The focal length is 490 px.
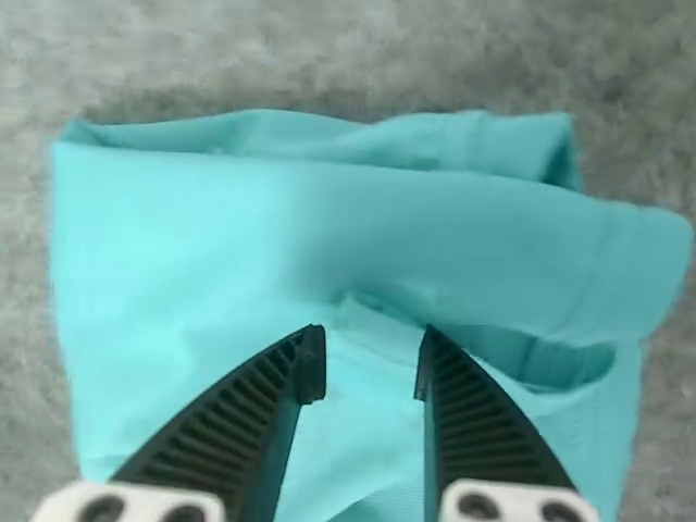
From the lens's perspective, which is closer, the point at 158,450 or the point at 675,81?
the point at 158,450

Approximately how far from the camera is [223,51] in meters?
0.150

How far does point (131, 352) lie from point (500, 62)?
0.136m

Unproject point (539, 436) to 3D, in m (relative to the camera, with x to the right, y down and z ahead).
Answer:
(0.033, 0.032, 0.089)

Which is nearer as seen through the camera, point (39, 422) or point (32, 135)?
point (32, 135)

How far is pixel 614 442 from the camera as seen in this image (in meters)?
0.145

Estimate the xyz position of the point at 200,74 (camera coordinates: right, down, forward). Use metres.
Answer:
(-0.049, -0.058, 0.152)

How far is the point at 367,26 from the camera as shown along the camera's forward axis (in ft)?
0.473

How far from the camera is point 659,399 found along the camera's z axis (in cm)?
16.3

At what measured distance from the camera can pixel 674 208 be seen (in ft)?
0.485

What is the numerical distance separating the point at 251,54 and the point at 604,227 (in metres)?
0.110

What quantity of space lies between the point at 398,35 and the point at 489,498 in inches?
4.88

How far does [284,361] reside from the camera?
0.370ft

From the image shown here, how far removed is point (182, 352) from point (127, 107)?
0.264 feet

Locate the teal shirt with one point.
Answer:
[218, 238]

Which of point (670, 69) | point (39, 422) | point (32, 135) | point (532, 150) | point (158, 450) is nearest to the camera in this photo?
point (158, 450)

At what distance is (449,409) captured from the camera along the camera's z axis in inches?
3.85

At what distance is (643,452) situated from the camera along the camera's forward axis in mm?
168
